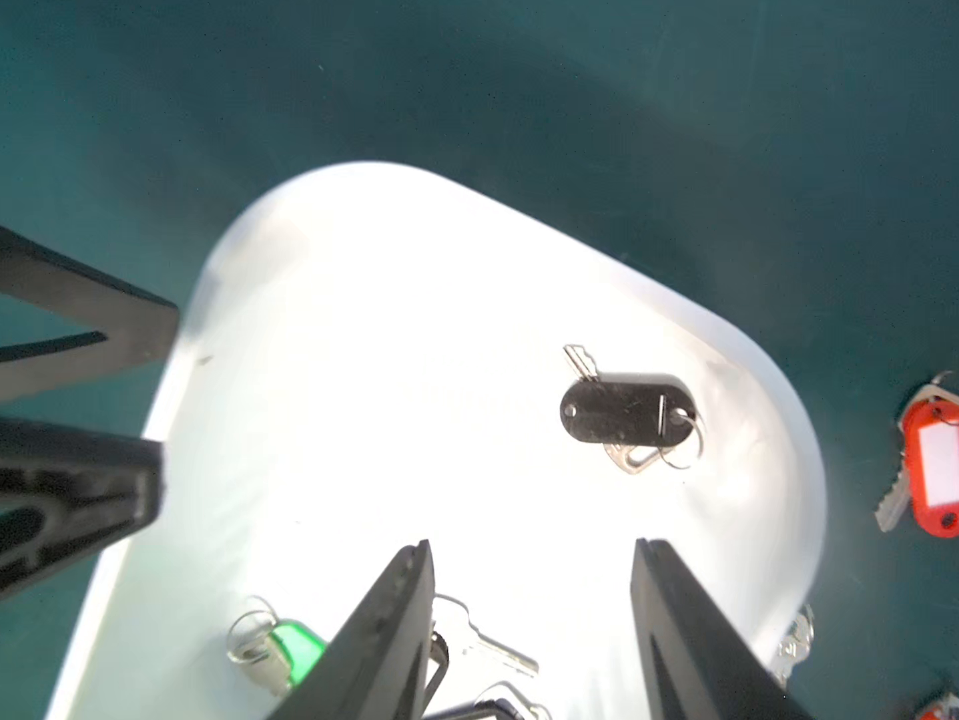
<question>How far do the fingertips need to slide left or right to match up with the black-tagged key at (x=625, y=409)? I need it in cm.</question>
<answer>It's 3.2 cm to the right.</answer>
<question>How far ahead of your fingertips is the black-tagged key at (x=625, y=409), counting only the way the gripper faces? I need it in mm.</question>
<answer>Looks like 72 mm.</answer>
